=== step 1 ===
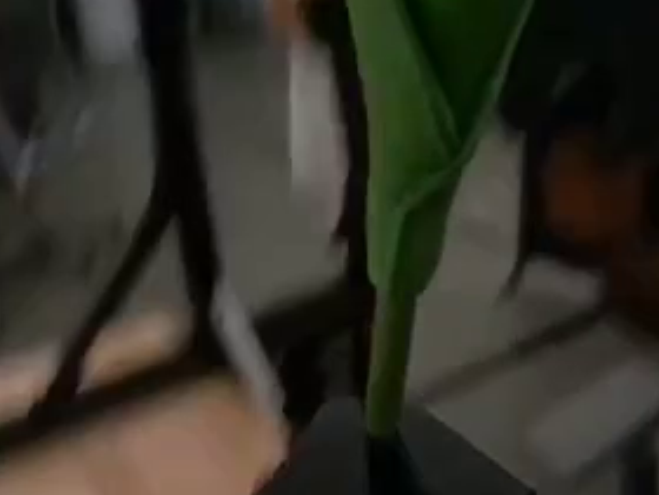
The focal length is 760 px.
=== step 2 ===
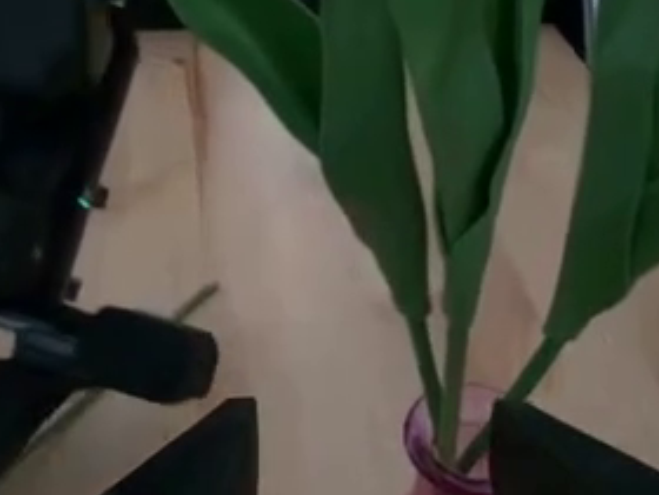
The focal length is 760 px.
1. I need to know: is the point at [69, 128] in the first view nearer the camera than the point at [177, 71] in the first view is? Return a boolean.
False
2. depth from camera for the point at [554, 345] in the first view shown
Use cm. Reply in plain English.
The estimated depth of the point at [554, 345] in the first view shown from the camera is 256.1 cm.
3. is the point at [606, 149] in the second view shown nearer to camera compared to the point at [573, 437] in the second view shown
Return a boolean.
False
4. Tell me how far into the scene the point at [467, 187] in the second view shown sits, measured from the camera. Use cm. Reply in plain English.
Judging by eye, the point at [467, 187] in the second view shown is 13.6 cm from the camera.
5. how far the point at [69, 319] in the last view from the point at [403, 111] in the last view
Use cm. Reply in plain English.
The real-world distance between the point at [69, 319] in the last view and the point at [403, 111] in the last view is approximately 19.8 cm.
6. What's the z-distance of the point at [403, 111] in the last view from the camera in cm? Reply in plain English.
Relative to the camera, the point at [403, 111] in the last view sits at a depth of 13.6 cm.
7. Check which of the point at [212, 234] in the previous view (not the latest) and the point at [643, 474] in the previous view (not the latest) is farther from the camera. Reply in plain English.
For the point at [212, 234] in the previous view (not the latest) versus the point at [643, 474] in the previous view (not the latest), the deeper object is the point at [643, 474] in the previous view (not the latest).
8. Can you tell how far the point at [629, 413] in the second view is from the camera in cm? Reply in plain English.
Seen from the camera, the point at [629, 413] in the second view lies at a depth of 38.3 cm.
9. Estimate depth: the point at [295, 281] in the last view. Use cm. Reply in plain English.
The camera is separated from the point at [295, 281] in the last view by 44.4 cm.
